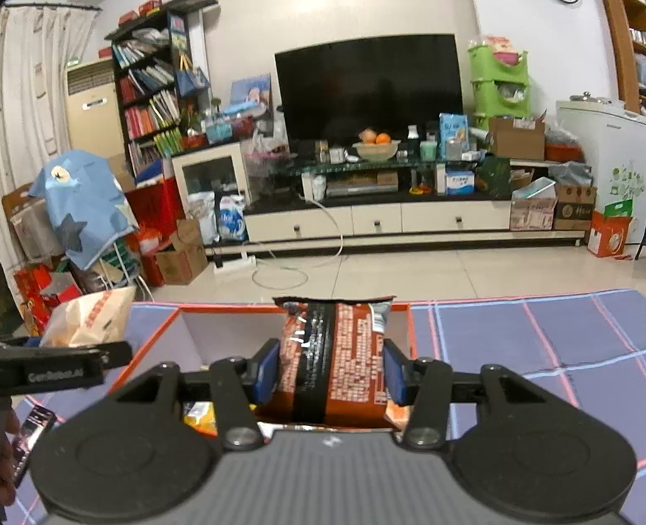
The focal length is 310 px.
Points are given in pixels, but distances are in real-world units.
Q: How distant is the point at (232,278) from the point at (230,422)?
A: 5.0 feet.
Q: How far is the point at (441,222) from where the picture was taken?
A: 4.6 feet.
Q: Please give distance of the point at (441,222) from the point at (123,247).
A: 5.1 feet.
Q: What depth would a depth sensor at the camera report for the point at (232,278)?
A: 5.0 feet.
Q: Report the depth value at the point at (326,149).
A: 4.8 feet.
